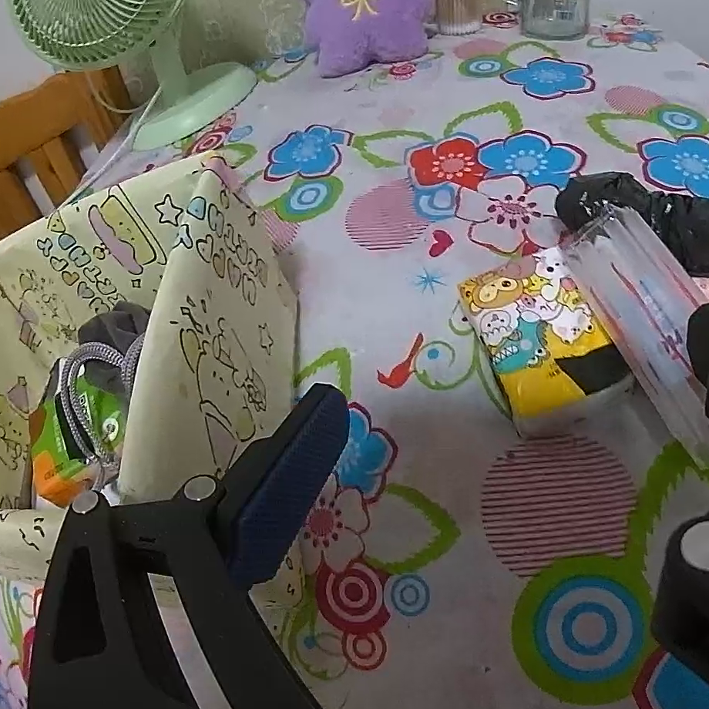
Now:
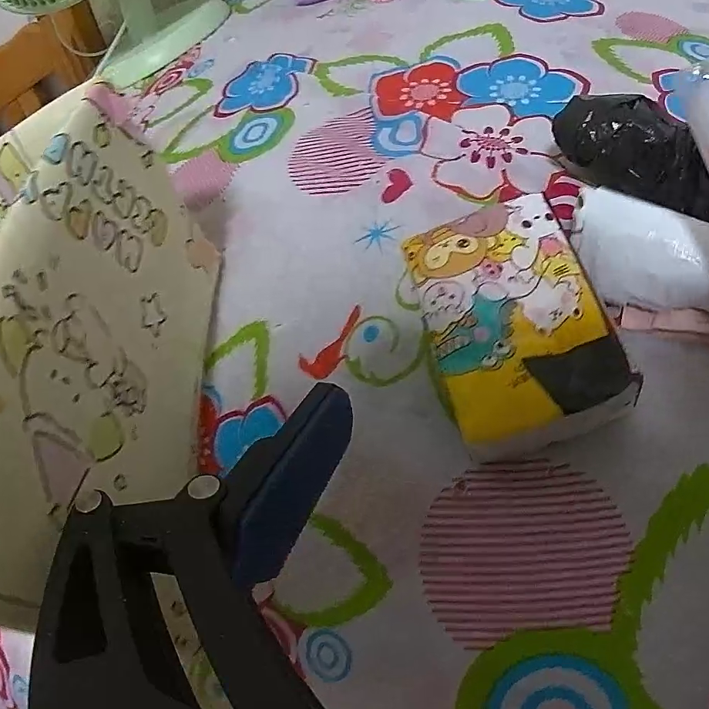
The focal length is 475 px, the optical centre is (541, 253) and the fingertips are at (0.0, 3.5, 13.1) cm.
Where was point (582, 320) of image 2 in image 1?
[593, 333]
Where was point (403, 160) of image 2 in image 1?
[443, 223]
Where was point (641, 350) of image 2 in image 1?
[636, 356]
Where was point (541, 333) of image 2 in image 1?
[566, 342]
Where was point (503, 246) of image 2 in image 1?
[535, 285]
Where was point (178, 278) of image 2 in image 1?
[276, 313]
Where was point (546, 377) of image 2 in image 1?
[571, 371]
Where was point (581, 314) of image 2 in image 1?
[593, 329]
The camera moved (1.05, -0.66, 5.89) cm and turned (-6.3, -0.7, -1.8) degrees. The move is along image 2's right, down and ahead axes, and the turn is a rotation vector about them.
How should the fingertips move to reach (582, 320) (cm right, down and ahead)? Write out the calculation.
Same point in image 1: (593, 333)
Lens distortion: small
Without the rotation = (593, 333) rotated by (6.3, 0.7, 1.8) degrees = (597, 282)
Disparity in y = 282 − 320 = -38 px
Pixels from centre = 282 − 253 = 29 px
Depth = (focal length × move down − pixels from centre × move ahead) ÷ disparity = (475 × (-0.66) − 29 × 5.89) ÷ (-38) = (-313.5 − 170.81) ÷ (-38) = -484.31 ÷ (-38) = 12.7 cm
Right of the camera = (x − centre x) × depth ÷ focal length = (582 − 541) × 12.7 ÷ 475 = 1.1 cm
Down from the camera = (y − centre y) × depth ÷ focal length = (320 − 253) × 12.7 ÷ 475 = 1.8 cm
Offset = (right, down, depth) − fingertips = (1.1, 1.8, 12.7) − (0.0, 3.5, 13.1) = (1.1, -1.7, -0.4) cm
Is that point where the fingertips would close? maybe
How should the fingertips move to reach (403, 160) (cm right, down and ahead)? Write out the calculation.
Same point in image 1: (443, 223)
Lens distortion: too large to triangulate
Depth ≈ 20.6 cm
Right of the camera ≈ -6.3 cm
Down from the camera ≈ -4.2 cm
Offset = (right, down, depth) − fingertips = (-6.3, -4.2, 20.6) − (0.0, 3.5, 13.1) = (-6.3, -7.7, 7.5) cm
Is that point where the fingertips would close? no
